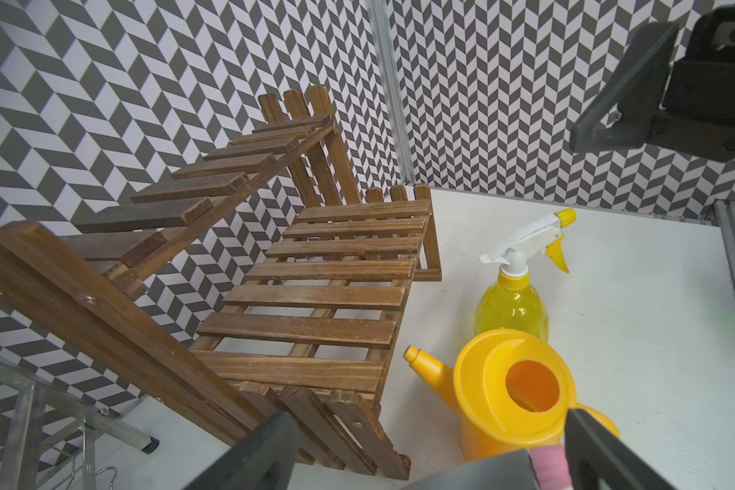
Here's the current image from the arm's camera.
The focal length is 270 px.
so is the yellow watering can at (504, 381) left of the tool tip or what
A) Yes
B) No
B
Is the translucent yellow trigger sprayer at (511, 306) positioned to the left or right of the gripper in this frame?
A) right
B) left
A
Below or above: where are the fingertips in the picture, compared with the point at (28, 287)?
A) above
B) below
B
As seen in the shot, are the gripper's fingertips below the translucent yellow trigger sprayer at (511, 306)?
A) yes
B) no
A
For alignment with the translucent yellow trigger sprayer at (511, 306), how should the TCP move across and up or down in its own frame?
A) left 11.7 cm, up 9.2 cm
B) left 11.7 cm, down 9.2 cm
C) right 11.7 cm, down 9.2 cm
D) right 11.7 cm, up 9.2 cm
C
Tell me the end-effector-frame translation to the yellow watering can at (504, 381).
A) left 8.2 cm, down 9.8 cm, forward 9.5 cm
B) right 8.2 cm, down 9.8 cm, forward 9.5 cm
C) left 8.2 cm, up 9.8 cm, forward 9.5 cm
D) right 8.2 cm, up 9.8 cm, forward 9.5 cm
B
